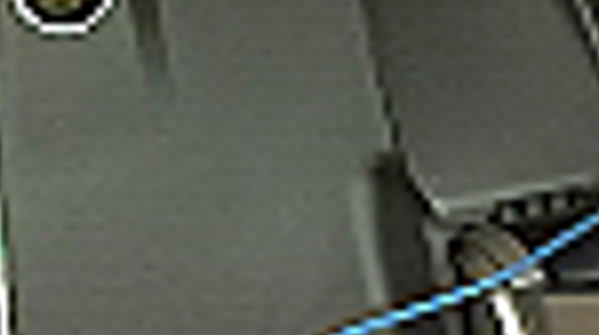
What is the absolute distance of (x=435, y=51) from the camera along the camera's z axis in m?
0.488

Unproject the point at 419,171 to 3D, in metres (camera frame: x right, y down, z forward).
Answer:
(0.078, 0.003, 0.464)

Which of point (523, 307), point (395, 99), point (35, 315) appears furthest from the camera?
point (395, 99)

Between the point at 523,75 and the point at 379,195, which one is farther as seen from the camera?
the point at 523,75

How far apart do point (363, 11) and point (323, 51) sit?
0.037 meters

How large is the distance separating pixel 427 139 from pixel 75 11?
226mm

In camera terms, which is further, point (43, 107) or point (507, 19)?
point (507, 19)

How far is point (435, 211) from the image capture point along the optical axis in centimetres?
45.8

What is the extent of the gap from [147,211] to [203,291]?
5.4cm

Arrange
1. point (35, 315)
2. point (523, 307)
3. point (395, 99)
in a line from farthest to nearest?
point (395, 99) > point (35, 315) > point (523, 307)

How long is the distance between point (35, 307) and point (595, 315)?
0.282 m

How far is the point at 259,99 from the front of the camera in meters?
0.434

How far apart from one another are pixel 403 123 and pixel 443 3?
0.314 ft

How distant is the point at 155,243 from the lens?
41.3 centimetres

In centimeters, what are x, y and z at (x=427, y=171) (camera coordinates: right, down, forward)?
(8.3, 0.3, 46.5)

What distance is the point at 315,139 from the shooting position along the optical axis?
433mm

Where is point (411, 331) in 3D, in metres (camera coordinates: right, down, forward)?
(0.060, 0.087, 0.384)

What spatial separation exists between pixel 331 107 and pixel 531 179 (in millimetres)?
150

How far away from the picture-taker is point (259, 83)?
435 mm

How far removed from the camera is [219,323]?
0.404m

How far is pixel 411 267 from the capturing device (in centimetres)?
40.5

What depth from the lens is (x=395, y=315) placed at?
1.198ft
